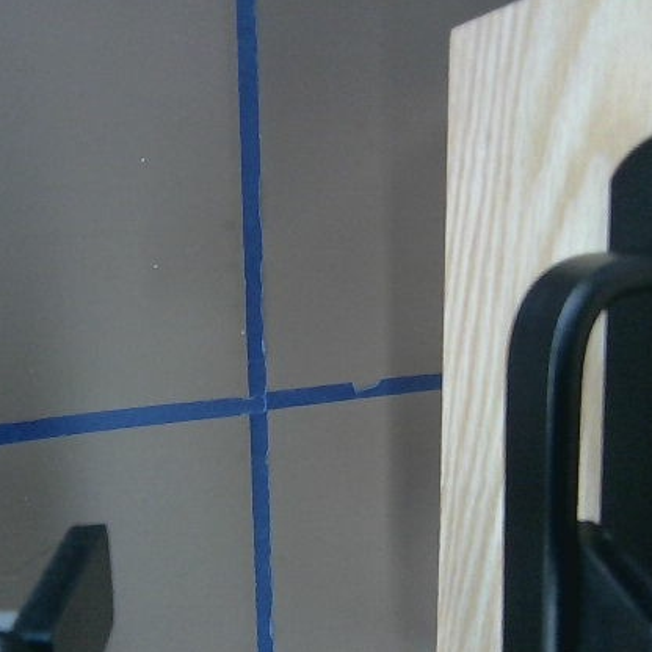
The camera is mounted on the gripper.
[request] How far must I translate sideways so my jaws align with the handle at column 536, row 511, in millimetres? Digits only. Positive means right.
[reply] 36
